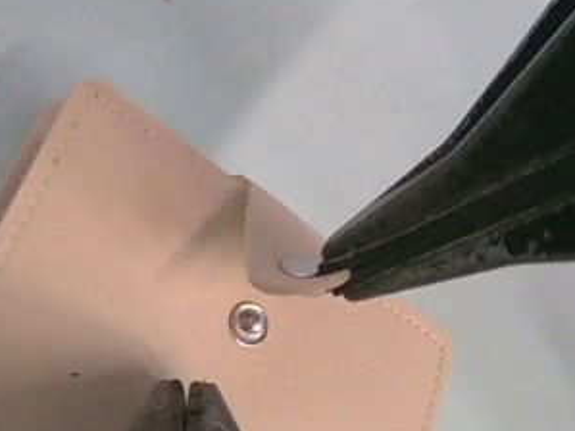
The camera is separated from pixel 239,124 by 20.8 centimetres.
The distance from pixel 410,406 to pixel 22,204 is 9.4 centimetres.
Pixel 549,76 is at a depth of 10.2 centimetres.
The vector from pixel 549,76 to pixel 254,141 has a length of 11.4 centimetres.
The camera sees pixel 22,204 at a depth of 13.8 centimetres.
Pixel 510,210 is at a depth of 11.4 centimetres.
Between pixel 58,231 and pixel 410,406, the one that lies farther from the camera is pixel 410,406.
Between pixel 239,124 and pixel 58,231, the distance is 7.7 centimetres.
